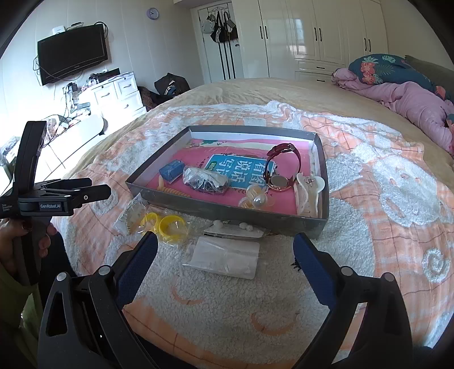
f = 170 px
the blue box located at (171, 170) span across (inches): 1.8
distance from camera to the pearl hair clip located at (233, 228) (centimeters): 19.6
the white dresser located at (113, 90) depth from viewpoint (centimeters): 115.3
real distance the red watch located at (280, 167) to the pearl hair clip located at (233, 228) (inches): 6.1
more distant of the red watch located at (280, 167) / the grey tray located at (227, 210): red watch
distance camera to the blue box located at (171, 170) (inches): 11.3
